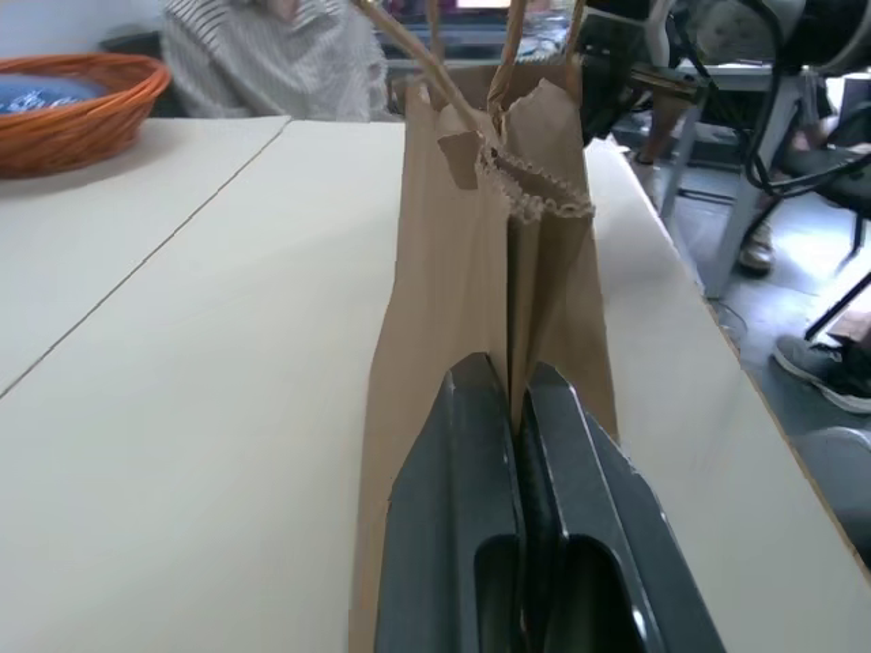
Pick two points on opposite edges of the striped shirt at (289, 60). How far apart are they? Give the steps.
True size ≈ 37.4 cm
Opposite edges: (166, 60), (384, 60)
Size in pixels = 384 - 166 = 218 px
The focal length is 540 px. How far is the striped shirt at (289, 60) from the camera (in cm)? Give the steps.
Depth = focal length × true size / size in pixels = 540 × 37.4 / 218 = 92.6 cm
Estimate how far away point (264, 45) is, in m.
0.893
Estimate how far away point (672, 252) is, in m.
0.404
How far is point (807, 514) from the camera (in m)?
0.226
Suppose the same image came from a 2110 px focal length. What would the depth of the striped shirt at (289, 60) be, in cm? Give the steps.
Depth = focal length × true size / size in pixels = 2110 × 37.4 / 218 = 362.0 cm
